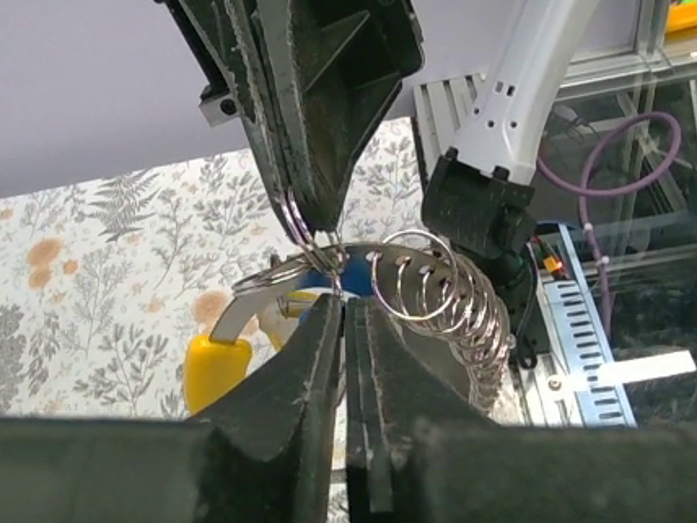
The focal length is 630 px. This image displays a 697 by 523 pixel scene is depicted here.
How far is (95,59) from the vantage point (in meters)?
0.770

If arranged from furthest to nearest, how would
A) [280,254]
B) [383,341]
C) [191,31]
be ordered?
[280,254]
[191,31]
[383,341]

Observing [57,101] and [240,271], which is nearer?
[240,271]

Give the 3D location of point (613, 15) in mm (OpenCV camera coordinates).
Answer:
(322, -299, 748)

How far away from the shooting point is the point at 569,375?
54.9 centimetres

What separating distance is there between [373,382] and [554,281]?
0.553m

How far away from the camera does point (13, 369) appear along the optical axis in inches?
27.15

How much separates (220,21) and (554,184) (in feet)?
1.923

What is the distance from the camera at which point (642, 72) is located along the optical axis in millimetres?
755

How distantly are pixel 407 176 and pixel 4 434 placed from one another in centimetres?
71.3

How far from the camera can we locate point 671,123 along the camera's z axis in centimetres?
68.4

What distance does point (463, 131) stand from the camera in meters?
0.516

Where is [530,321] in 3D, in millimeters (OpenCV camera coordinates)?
(166, 55, 581)

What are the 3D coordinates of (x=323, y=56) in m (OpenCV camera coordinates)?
(-0.007, -0.055, 0.168)

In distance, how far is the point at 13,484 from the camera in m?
0.032

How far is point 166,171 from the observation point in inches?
32.92

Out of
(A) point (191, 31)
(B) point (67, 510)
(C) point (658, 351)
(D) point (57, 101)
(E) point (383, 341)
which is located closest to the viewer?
(B) point (67, 510)

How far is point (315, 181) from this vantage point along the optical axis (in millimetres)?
140

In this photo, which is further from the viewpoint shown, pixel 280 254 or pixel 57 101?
pixel 57 101

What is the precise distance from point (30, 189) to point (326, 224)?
925mm

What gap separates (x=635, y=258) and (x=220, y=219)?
0.459 meters

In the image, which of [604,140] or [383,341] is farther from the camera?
[604,140]

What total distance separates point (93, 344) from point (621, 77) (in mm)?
689
